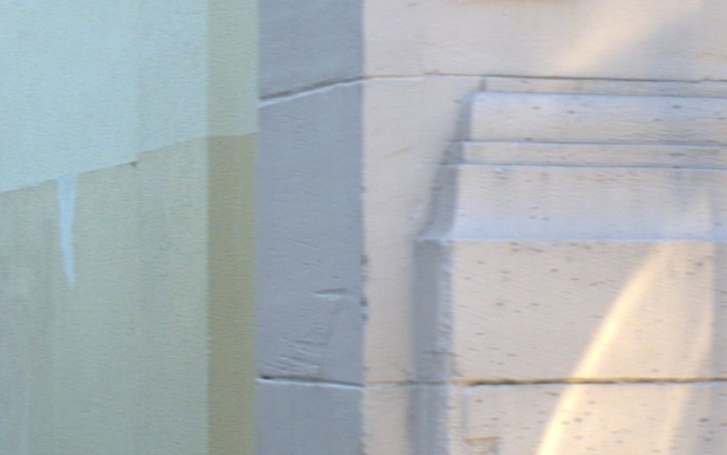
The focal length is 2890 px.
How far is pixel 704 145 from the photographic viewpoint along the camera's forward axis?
3.34 metres

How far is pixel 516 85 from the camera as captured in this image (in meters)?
3.33

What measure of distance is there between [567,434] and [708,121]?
40 centimetres

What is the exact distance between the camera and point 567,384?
3234mm

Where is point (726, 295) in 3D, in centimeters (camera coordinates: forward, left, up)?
(331, -42, -8)

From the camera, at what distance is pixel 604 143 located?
3302mm

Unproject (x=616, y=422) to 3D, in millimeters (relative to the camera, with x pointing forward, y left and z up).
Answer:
(3245, -284, -218)

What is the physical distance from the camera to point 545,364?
324 centimetres

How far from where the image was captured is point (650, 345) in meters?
3.26

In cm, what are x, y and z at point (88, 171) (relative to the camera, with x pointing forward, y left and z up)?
(1035, 98, 20)

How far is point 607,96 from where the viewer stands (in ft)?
10.9

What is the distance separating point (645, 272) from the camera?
10.7 feet

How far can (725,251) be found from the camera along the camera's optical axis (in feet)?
10.8
